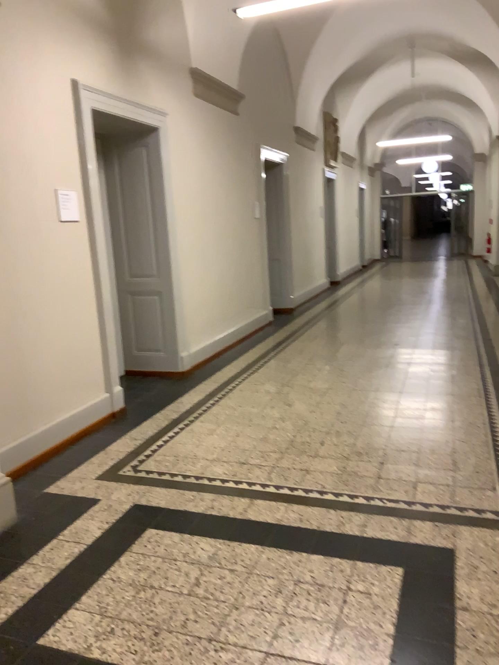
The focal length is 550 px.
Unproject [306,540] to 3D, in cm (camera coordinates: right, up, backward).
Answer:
(27, -99, -254)

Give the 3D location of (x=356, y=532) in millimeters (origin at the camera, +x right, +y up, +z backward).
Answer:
(503, -968, -2584)

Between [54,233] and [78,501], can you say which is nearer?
[78,501]

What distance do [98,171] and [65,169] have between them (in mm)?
351

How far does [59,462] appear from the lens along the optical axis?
3488mm

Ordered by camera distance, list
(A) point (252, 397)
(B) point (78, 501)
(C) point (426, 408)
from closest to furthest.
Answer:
(B) point (78, 501), (C) point (426, 408), (A) point (252, 397)

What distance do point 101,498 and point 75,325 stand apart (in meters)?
1.35

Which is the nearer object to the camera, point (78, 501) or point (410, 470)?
point (78, 501)

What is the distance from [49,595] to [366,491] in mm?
1633

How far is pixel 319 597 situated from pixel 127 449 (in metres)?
1.88

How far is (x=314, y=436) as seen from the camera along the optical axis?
149 inches

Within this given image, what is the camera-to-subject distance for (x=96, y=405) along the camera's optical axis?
411cm

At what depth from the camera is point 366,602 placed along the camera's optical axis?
2109mm

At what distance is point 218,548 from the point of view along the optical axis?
2510 millimetres

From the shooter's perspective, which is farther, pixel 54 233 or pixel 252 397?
pixel 252 397

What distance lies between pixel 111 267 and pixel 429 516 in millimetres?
2901

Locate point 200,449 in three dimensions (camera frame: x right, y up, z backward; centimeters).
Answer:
(-32, -82, -366)

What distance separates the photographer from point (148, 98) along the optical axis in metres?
4.83

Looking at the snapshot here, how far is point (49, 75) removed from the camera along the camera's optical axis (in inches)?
142

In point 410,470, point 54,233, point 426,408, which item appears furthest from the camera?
point 426,408

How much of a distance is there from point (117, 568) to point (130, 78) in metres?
3.82

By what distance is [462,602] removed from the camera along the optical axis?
2.08 m

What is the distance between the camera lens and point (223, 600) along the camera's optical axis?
2.16 meters
